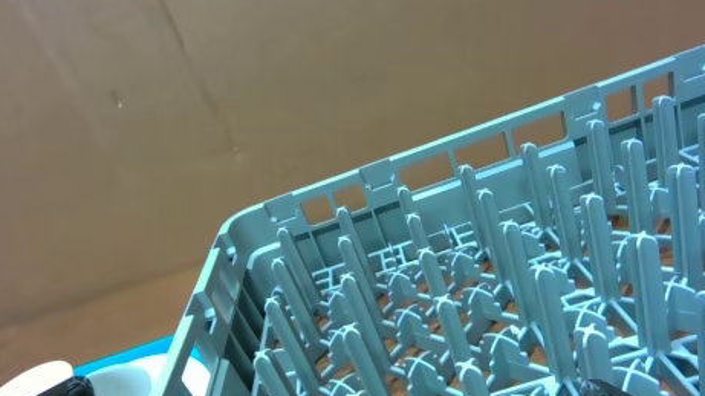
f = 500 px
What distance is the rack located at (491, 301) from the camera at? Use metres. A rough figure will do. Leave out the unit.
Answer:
0.36
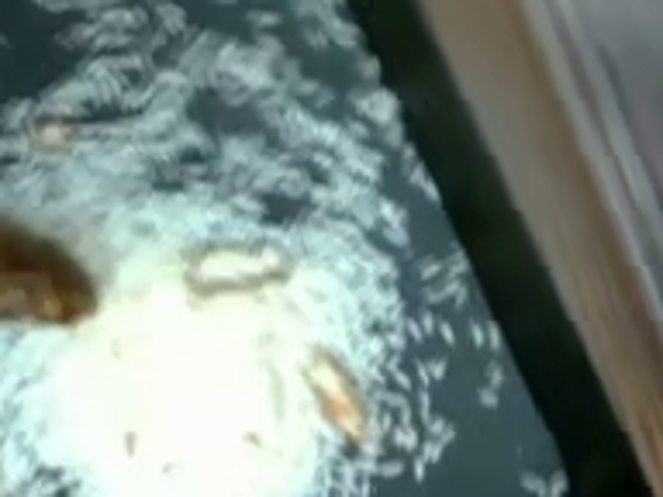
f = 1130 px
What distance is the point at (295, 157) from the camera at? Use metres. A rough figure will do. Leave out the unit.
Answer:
0.33
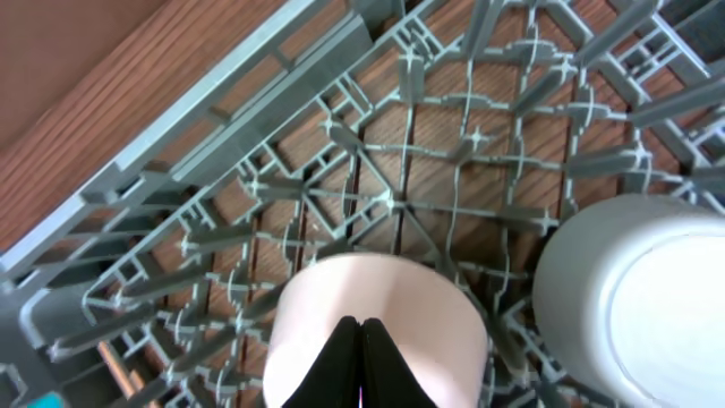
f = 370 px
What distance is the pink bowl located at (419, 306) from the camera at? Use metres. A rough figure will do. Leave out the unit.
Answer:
0.16
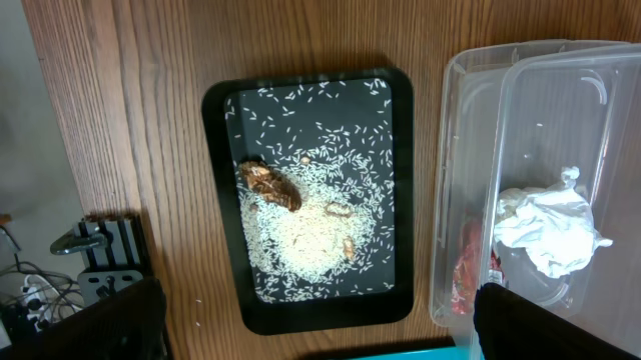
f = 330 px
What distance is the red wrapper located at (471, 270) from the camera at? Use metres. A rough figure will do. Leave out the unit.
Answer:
0.33
